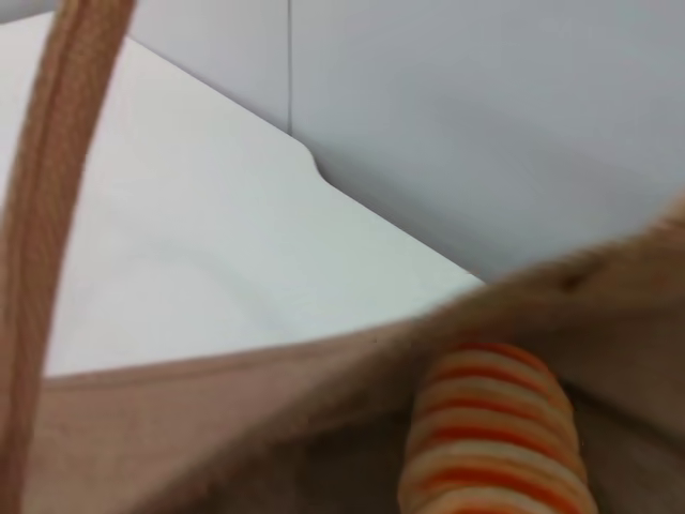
Find the distance between the spot at (169, 67) and the camera. Answer in cm.
=> 66.6 cm
Is the separation between the spot at (499, 154) and the camera under 30 cm?
=> nope
I want to know how far the spot at (533, 164) is from the camera. Answer in cm.
=> 40.4 cm
How much distance separates the camera from the spot at (279, 240)? Answer in cm.
=> 46.9 cm
From this vantage point, how far off is the spot at (123, 220)? Answer in cm.
=> 47.5 cm
what is distance of the spot at (613, 155) to the camera
Answer in cm.
=> 36.1 cm
